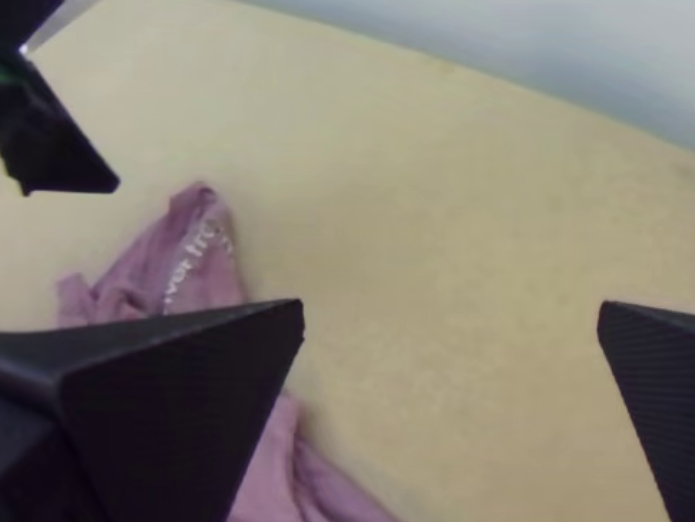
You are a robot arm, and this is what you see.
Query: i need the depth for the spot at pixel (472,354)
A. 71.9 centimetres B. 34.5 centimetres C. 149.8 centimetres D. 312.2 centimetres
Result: B
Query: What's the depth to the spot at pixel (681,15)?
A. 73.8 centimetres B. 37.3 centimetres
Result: B
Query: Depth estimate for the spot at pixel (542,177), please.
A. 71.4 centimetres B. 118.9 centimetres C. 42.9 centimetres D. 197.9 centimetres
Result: C
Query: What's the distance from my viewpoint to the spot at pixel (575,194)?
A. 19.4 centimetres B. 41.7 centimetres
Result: B
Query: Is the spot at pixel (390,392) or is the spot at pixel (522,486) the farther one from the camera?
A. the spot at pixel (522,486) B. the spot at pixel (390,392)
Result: B
